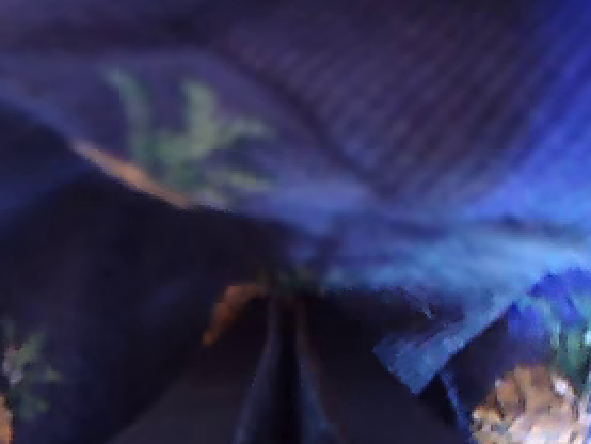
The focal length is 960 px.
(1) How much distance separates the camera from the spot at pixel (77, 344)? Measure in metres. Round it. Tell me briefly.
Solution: Around 0.11 m.
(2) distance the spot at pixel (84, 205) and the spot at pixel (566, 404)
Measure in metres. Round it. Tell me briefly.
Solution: Roughly 0.06 m in a straight line.
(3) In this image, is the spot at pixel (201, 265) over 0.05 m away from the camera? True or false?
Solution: true
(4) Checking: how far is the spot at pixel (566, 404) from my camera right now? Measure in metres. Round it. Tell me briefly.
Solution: Estimated at 0.12 m.
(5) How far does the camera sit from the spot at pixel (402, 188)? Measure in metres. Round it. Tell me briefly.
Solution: About 0.10 m from the camera.
